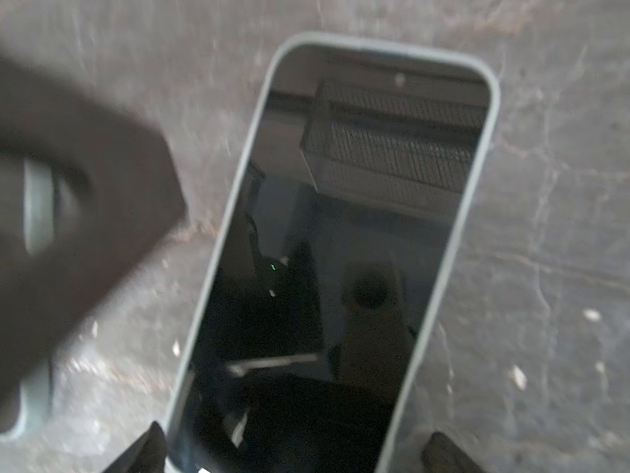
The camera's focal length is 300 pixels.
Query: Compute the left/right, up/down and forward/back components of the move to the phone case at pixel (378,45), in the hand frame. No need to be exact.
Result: right: 1 inch, up: 4 inches and forward: 3 inches
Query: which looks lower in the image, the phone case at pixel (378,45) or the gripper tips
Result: the gripper tips
